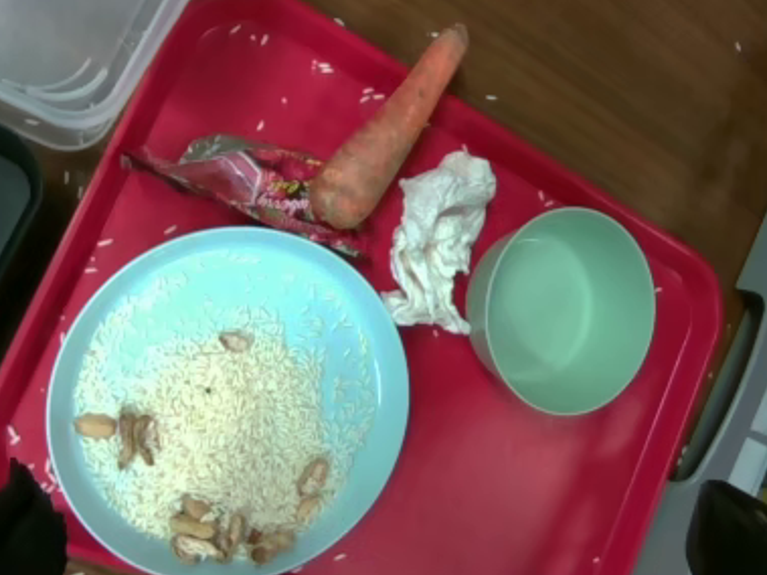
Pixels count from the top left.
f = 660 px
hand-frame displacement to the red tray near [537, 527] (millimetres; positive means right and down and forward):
(105, 258, 243)
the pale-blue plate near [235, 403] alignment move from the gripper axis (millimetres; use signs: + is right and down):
(-73, 137)
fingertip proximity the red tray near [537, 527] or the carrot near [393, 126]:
carrot
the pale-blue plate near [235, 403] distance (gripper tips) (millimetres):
262
